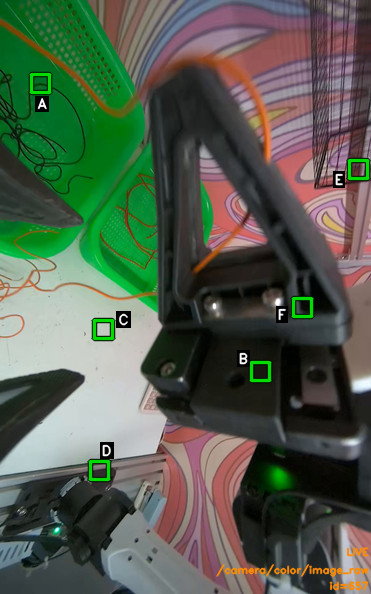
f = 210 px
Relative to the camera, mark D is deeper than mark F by 39cm.
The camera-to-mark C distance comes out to 46cm.
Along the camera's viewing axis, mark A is 34cm out.
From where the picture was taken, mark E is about 47cm away.
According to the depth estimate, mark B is 7cm from the camera.
